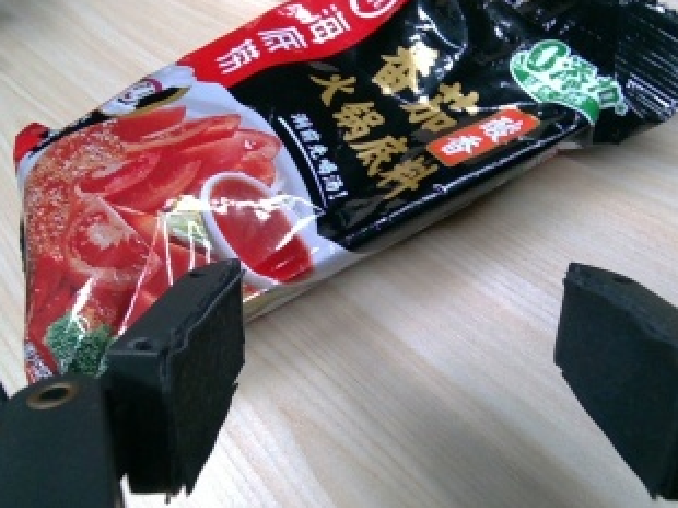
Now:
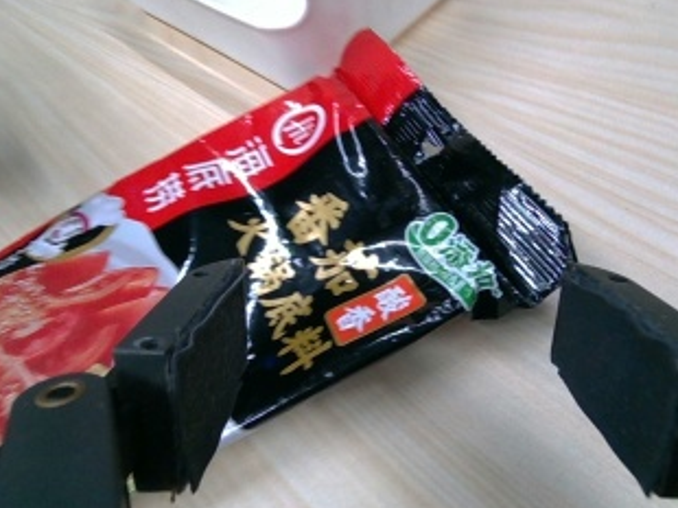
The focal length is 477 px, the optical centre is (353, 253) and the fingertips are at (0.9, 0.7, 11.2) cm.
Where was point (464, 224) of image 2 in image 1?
[577, 47]
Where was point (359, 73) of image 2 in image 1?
out of view
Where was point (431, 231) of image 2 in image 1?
[540, 58]
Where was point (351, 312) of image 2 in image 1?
[455, 140]
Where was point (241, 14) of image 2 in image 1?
out of view
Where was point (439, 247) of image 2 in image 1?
[551, 72]
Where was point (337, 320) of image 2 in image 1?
[442, 148]
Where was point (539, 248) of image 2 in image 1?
[667, 60]
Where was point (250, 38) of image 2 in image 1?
out of view
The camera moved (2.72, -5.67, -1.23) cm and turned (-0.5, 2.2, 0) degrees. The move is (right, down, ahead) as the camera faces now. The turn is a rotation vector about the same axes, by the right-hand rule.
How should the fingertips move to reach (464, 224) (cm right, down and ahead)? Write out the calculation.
In image 1: (577, 47)
Lens distortion: small
Without the rotation = (577, 47) rotated by (0.5, -2.2, 0) degrees = (556, 46)
Parallax in y = 46 − 224 = -178 px
Pixels from centre = 46 − 253 = -207 px
Depth = (focal length × move down − pixels from centre × move ahead) / parallax = (477 × (-5.67) − (-207) × (-1.23)) / (-178) = (-2704.59 − 254.61) / (-178) = -2959.2 / (-178) = 16.6 cm
Right of the camera = (x − centre x) × depth / focal length = (464 − 353) × 16.6 / 477 = 3.9 cm
Down from the camera = (y − centre y) × depth / focal length = (224 − 253) × 16.6 / 477 = -1.0 cm
Offset = (right, down, depth) − fingertips = (3.9, -1.0, 16.6) − (0.9, 0.7, 11.2) = (3.0, -1.7, 5.4) cm
Between the fingers? no
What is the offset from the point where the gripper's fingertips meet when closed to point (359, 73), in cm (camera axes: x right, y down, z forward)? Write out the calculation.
In image 1: out of view, so can't triangulate
Estimated depth ≈ 22.0 cm
Right of the camera = (x − centre x) × depth / focal length = (359 − 353) × 22.0 / 477 = 0.3 cm
Down from the camera = (y − centre y) × depth / focal length = (73 − 253) × 22.0 / 477 = -8.3 cm
Offset = (right, down, depth) − fingertips = (0.3, -8.3, 22.0) − (0.9, 0.7, 11.2) = (-0.6, -9.0, 10.8) cm
Between the fingers? no
